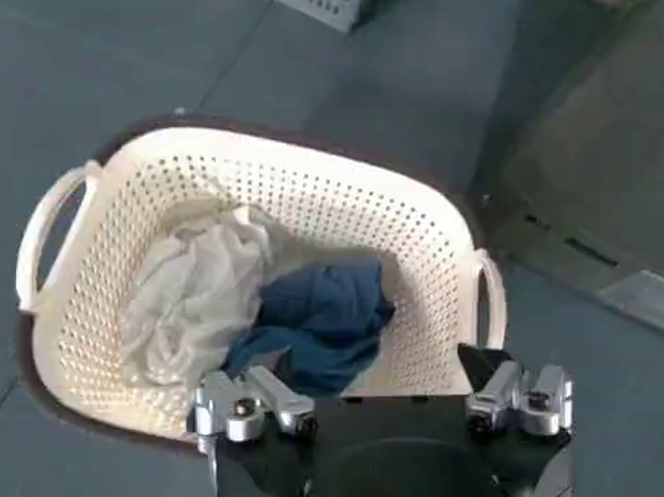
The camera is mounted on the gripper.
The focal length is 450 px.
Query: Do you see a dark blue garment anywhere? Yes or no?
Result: Yes.
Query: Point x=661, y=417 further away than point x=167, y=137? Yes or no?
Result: Yes.
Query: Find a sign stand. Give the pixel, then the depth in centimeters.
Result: No sign stand in this image.
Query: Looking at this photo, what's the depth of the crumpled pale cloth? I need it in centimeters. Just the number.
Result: 52.7
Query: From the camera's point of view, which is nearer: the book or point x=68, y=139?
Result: Not visible.
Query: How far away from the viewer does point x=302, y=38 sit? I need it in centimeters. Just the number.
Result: 87.3
